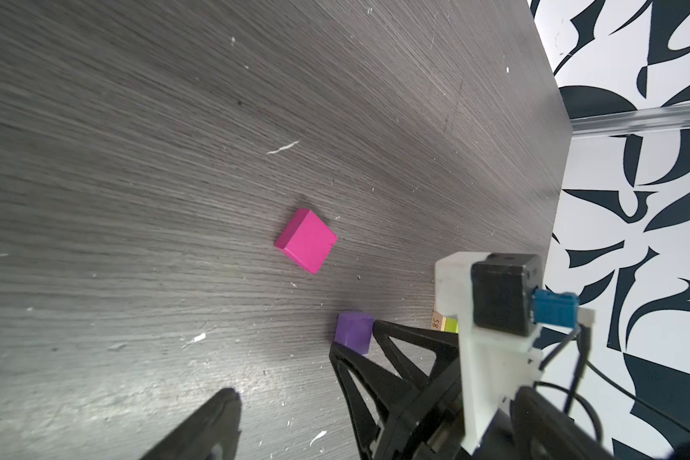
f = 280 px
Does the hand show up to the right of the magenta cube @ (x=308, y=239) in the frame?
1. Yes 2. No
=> 1. Yes
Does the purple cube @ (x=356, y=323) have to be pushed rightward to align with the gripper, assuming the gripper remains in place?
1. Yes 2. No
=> 1. Yes
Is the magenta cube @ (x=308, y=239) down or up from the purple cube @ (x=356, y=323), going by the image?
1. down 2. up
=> 2. up
